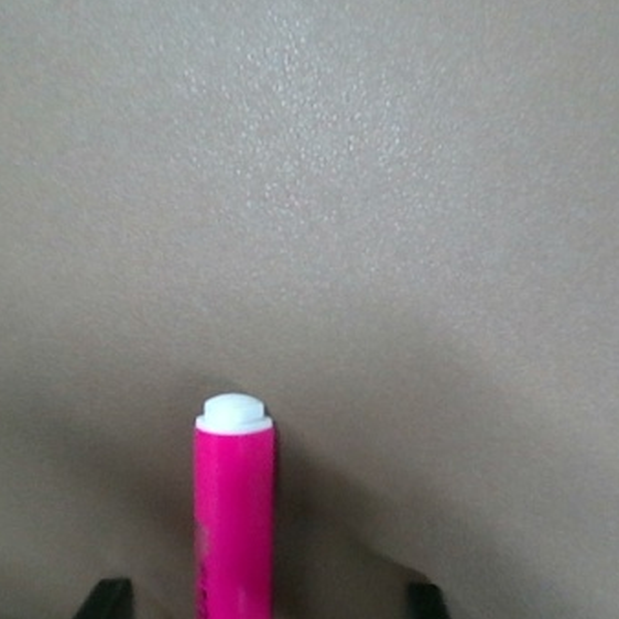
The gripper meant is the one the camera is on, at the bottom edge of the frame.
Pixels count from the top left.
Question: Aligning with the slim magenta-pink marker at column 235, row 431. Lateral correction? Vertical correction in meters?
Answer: 0.00 left / 0.05 up

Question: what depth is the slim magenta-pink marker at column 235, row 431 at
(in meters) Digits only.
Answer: 0.13

